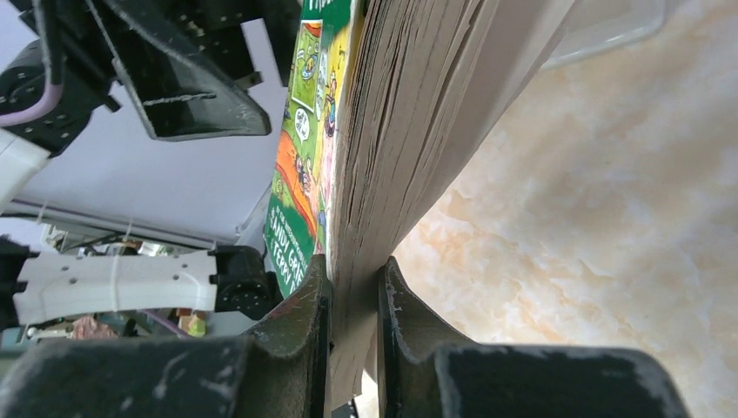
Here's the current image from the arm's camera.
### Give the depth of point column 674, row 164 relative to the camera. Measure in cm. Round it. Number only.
26

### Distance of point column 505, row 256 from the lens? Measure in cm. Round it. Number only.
34

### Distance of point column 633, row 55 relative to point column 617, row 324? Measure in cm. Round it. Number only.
21

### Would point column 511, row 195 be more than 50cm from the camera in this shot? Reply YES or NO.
NO.

